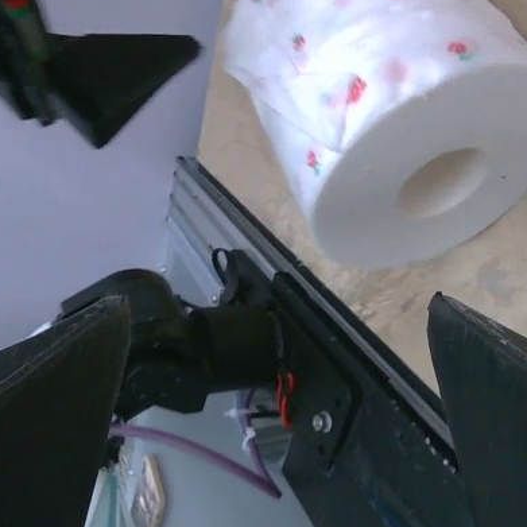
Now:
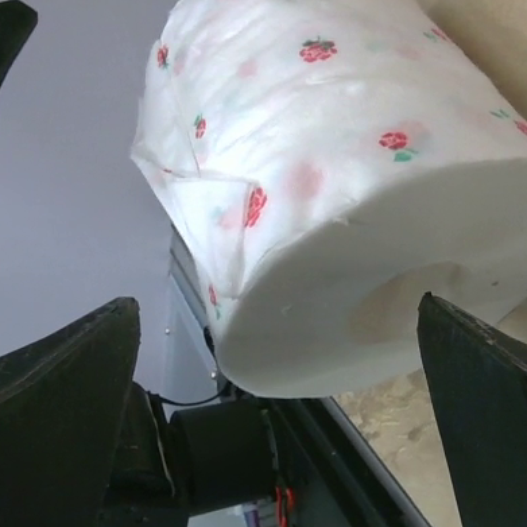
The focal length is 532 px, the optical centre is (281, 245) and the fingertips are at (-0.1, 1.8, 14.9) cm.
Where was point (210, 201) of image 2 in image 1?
[318, 89]
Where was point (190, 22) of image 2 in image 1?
out of view
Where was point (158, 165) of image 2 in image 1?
[253, 75]
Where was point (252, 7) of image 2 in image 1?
out of view
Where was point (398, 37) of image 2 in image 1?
out of view
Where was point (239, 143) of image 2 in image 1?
[338, 50]
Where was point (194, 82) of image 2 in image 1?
[291, 11]
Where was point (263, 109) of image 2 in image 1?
[357, 27]
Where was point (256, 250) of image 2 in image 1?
[358, 117]
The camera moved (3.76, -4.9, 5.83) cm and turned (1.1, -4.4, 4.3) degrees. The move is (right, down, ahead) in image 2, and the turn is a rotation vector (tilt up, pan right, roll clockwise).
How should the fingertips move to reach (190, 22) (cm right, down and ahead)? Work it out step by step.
In image 1: out of view, so can't triangulate
Estimated depth ≈ 16.7 cm
Right of the camera = (x - centre x) * depth / focal length = (190 - 281) * 16.7 / 532 = -2.9 cm
Down from the camera = (y - centre y) * depth / focal length = (22 - 245) * 16.7 / 532 = -7.0 cm
Offset = (right, down, depth) - fingertips = (-2.9, -7.0, 16.7) - (-0.1, 1.8, 14.9) = (-2.8, -8.8, 1.8) cm
Would closing now pinch that exact spot? no
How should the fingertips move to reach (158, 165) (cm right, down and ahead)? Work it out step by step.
In image 1: (253, 75)
Lens distortion: small
With the camera's turn undone = (253, 75) rotated by (-1.1, 4.4, -4.3) degrees = (282, 88)
Disparity in x = 282 - 158 = 124 px
Pixels from centre = 282 - 281 = 1 px
Depth = (focal length * move right - pixels from centre * move ahead) / disparity = (532 * 3.76 - 1 * 5.83) / 124 = (2000.32 - 5.83) / 124 = 1994.49 / 124 = 16.1 cm
Right of the camera = (x - centre x) * depth / focal length = (158 - 281) * 16.1 / 532 = -3.7 cm
Down from the camera = (y - centre y) * depth / focal length = (165 - 245) * 16.1 / 532 = -2.4 cm
Offset = (right, down, depth) - fingertips = (-3.7, -2.4, 16.1) - (-0.1, 1.8, 14.9) = (-3.6, -4.2, 1.2) cm
Would closing now pinch that exact spot? no
